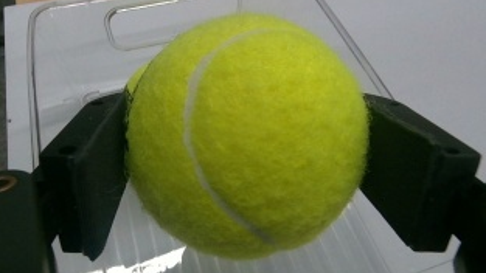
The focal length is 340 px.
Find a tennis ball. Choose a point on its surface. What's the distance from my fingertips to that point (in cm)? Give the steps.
Where the fingertips would meet: pixel (233, 131), depth ≈ 10.8 cm
Tennis ball: pixel (244, 158), depth ≈ 8.0 cm
Forward = object depth − fingertip depth = 8.0 − 10.8 = -2.8 cm
Right of the fingertips ≈ 0.1 cm
Down from the fingertips ≈ 0.8 cm
Total distance = √(forward² + right² + down²) = √((-2.8)² + 0.1² + 0.8²) = 2.9 cm
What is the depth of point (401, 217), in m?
0.088
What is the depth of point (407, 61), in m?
0.274
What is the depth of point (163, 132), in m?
0.086
